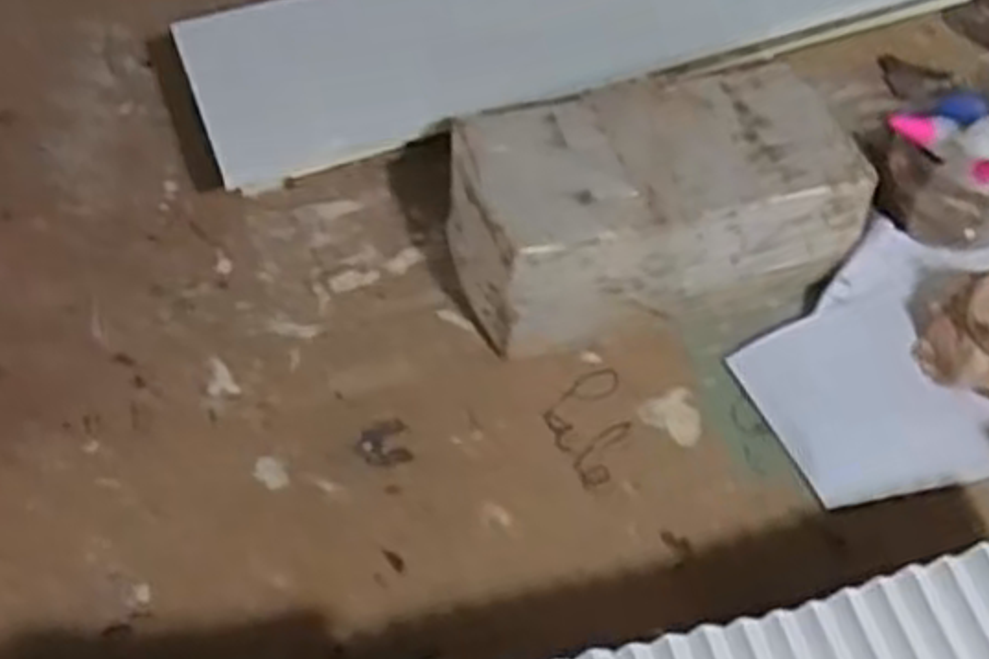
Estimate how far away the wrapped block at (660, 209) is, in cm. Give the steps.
Opposite edges: (447, 247), (867, 163)
True span ≈ 25.1 cm
Span in the image = sqrt((867 - 447)^2 + (247 - 163)^2) = 428 px
Focal length ≈ 1240 px
Distance from the camera = focal length * true span / span in the image = 1240 * 25.1 / 428 = 72.7 cm
